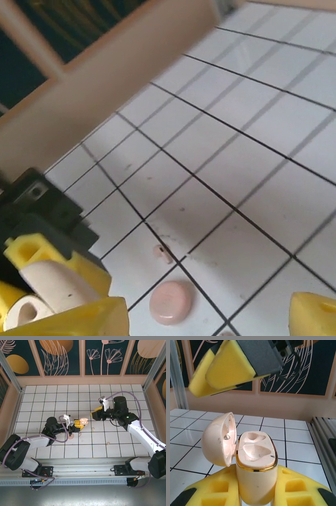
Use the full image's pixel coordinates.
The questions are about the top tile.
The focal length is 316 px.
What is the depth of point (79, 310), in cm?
8.0
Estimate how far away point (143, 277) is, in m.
0.409
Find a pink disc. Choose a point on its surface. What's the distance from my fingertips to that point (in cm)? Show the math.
Where the fingertips would meet: at (207, 311), depth: about 9.3 cm
Pink disc: at (170, 301), depth: about 35.8 cm
Ahead = object depth - fingertip depth = 35.8 - 9.3 = 26.5 cm
Right of the fingertips: about -3.6 cm
Down from the fingertips: about 8.8 cm
Distance = sqrt(ahead^2 + right^2 + down^2) = sqrt(26.5^2 + (-3.6)^2 + 8.8^2) = 28.2 cm
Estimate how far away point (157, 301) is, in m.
0.365
